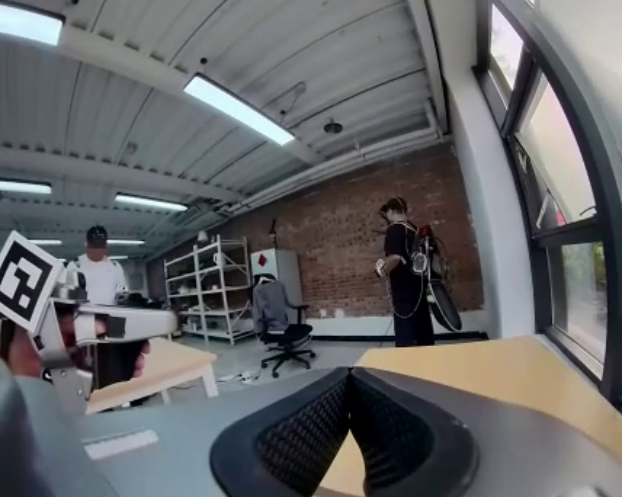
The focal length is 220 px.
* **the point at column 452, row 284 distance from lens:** 233 centimetres
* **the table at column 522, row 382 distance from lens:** 29 centimetres
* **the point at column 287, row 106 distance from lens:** 229 centimetres
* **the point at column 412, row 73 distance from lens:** 177 centimetres
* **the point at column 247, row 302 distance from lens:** 429 centimetres
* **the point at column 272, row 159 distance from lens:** 342 centimetres
